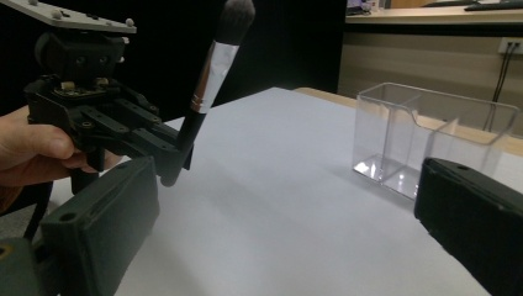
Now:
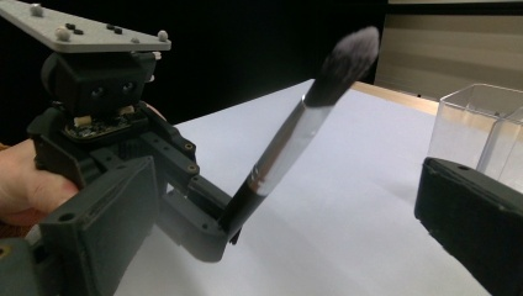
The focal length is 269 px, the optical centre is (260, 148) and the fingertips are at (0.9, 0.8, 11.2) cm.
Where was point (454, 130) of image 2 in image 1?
[369, 117]
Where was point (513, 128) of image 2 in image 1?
[402, 113]
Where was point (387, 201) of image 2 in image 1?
[326, 178]
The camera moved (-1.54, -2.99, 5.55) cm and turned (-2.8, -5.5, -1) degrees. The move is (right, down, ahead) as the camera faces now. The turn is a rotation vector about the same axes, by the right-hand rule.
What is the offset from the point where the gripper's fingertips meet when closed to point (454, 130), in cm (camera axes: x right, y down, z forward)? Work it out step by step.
In image 1: (369, 117)
Lens distortion: small
With the camera's turn undone = (369, 117) rotated by (2.8, 5.5, 1) degrees = (402, 104)
Disparity in x = 402 − 454 = -52 px
Pixels from centre = 402 − 260 = 142 px
Depth = (focal length × move right − pixels from centre × move ahead) / disparity = (269 × (-1.54) − 142 × 5.55) / (-52) = (-414.26 − 788.1) / (-52) = -1202.36 / (-52) = 23.1 cm
Right of the camera ≈ 16.9 cm
Down from the camera ≈ -1.6 cm
Offset = (right, down, depth) − fingertips = (16.9, -1.6, 23.1) − (0.9, 0.8, 11.2) = (16.0, -2.4, 11.9) cm
Would closing now pinch that exact spot? no
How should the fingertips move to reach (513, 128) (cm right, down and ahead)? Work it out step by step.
In image 1: (402, 113)
Lens distortion: small
With the camera's turn undone = (402, 113) rotated by (2.8, 5.5, 1) degrees = (439, 100)
Disparity in x = 439 − 513 = -74 px
Pixels from centre = 439 − 260 = 179 px
Depth = (focal length × move right − pixels from centre × move ahead) / disparity = (269 × (-1.54) − 179 × 5.55) / (-74) = (-414.26 − 993.45) / (-74) = -1407.71 / (-74) = 19.0 cm
Right of the camera ≈ 18.1 cm
Down from the camera ≈ -1.4 cm
Offset = (right, down, depth) − fingertips = (18.1, -1.4, 19.0) − (0.9, 0.8, 11.2) = (17.2, -2.2, 7.8) cm
Would closing now pinch that exact spot? no
